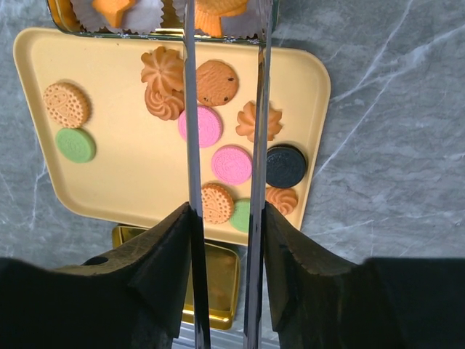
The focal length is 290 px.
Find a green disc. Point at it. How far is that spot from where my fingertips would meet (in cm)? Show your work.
Where the fingertips would meet: at (227, 208), depth ≈ 14.9 cm
Green disc: at (74, 145), depth ≈ 32.2 cm
Forward = object depth − fingertip depth = 32.2 − 14.9 = 17.3 cm
Right of the fingertips ≈ -18.0 cm
Down from the fingertips ≈ -5.0 cm
Distance = √(forward² + right² + down²) = √(17.3² + (-18.0)² + (-5.0)²) = 25.5 cm
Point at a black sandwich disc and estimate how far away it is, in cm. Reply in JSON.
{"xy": [285, 166], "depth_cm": 28.2}
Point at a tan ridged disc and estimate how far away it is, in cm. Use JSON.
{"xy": [67, 104], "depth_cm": 29.5}
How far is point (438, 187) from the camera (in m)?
0.279
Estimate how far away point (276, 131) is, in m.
0.274
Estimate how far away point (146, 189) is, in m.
0.344
